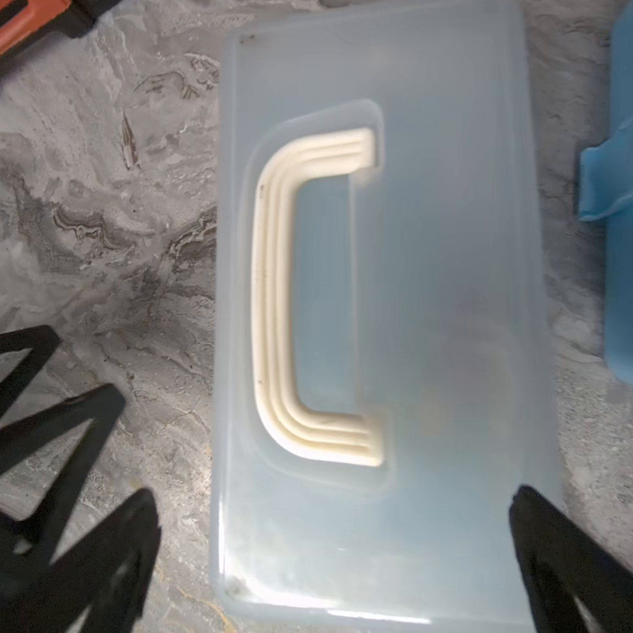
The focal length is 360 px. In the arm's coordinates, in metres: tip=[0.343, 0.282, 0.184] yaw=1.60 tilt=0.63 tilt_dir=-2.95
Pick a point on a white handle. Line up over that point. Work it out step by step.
White handle: pixel (319, 436)
Spot straight below the gripper: (360, 450)
Offset right in the picture ~ -0.019 m
Offset up in the picture ~ 0.007 m
Picture right, in the arm's axes = (cos(yaw), sin(yaw)) = (cos(1.60), sin(1.60)) = (-0.029, 1.000)
Picture up, in the arm's axes = (-sin(yaw), cos(yaw)) = (-1.000, -0.029)
Move = offset right * picture right + offset up * picture up = -0.019 * (-0.029, 1.000) + 0.007 * (-1.000, -0.029) = (-0.006, -0.019) m
Target = tip + move = (0.343, 0.282) + (-0.006, -0.019) = (0.337, 0.263) m
Distance to move = sqrt((-0.006)**2 + (-0.019)**2) = 0.01992 m
Lined up before the move (within 0.02 m)? 0.01992 < 0.02, so yes
